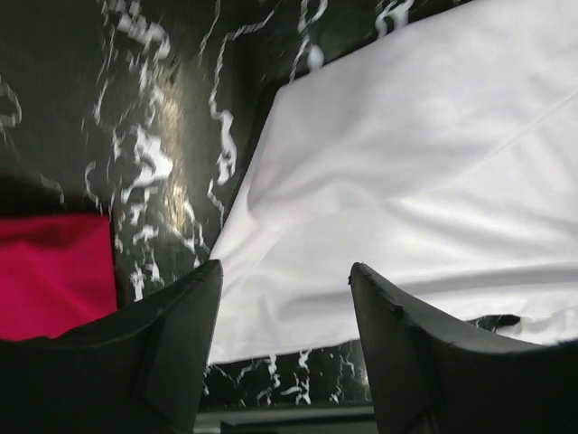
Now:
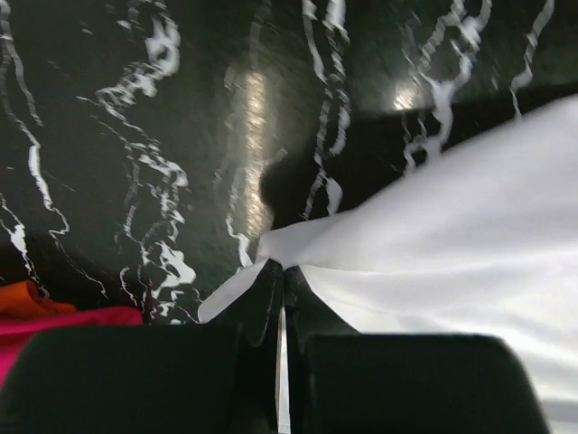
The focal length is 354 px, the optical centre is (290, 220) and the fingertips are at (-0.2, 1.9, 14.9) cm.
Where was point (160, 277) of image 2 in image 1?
[132, 172]
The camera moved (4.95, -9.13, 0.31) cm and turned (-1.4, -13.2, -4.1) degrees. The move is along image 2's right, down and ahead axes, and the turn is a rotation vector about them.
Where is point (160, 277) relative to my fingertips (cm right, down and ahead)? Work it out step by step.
Match in image 1: (132, 172)
Lens distortion: small
Corrected for the turn = (132, 172) rotated by (1.4, 13.2, 4.1) degrees = (225, 159)
Parallax in y = 159 − 277 = -118 px
Pixels from centre = 159 − 220 = -61 px
Depth = (focal length × move down − pixels from centre × move ahead) ÷ parallax = (354 × (-9.13) − (-61) × 0.31) ÷ (-118) = (-3232.02 − (-18.91)) ÷ (-118) = -3213.11 ÷ (-118) = 27.2 cm
Right of the camera = (x − centre x) × depth ÷ focal length = (160 − 290) × 27.2 ÷ 354 = -10.0 cm
Down from the camera = (y − centre y) × depth ÷ focal length = (277 − 220) × 27.2 ÷ 354 = 4.4 cm
From the fingertips = (right, down, depth) − fingertips = (-10.0, 4.4, 27.2) − (-0.2, 1.9, 14.9) = (-9.8, 2.5, 12.3) cm
Between the fingers? no
